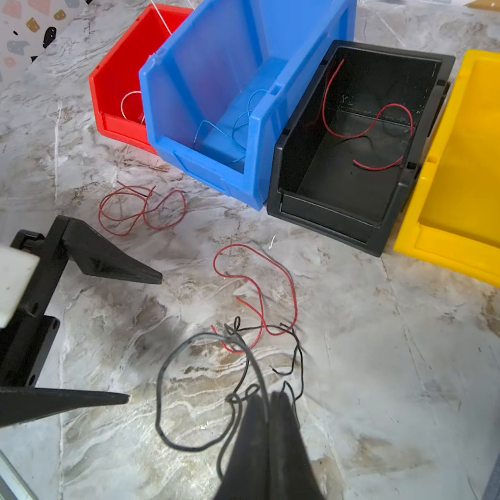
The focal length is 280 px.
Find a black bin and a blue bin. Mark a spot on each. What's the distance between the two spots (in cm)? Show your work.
Black bin: pixel (388, 70), depth ≈ 28.8 cm
Blue bin: pixel (243, 54), depth ≈ 38.0 cm
Gap across the image ≈ 17.4 cm
Depth gap = 38.0 - 28.8 = 9.2 cm
Distance = √(gap across the image² + depth gap²) = √(17.4² + 9.2²) = 19.7 cm
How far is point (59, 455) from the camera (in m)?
0.271
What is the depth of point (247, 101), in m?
0.394
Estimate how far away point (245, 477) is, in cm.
6.1
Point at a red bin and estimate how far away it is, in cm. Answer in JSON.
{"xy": [116, 75], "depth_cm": 37.7}
